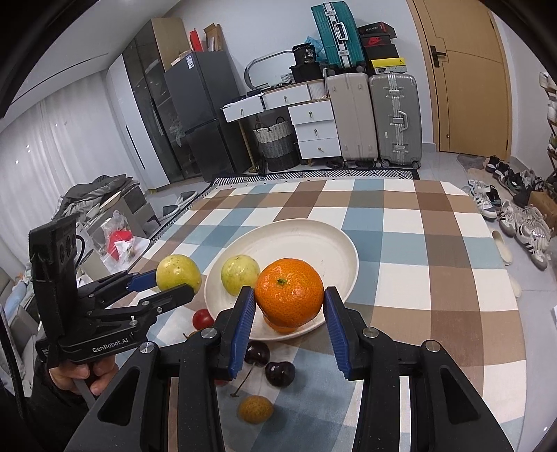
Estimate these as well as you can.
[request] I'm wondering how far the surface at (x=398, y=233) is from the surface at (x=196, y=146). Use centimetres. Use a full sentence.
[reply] Between the surface at (x=196, y=146) and the surface at (x=398, y=233), the distance is 256.7 cm.
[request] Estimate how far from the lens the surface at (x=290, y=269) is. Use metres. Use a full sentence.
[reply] Looking through the camera, the surface at (x=290, y=269) is about 0.125 m away.
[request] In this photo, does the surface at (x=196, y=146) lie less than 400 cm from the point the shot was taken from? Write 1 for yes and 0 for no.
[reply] 1
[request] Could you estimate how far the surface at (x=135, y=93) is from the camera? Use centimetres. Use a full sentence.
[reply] Looking through the camera, the surface at (x=135, y=93) is about 200.6 cm away.
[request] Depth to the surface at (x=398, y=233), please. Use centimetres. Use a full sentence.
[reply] From the viewpoint of this photo, the surface at (x=398, y=233) is 32.2 cm away.
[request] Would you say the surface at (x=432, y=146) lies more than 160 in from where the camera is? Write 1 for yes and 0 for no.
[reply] 0
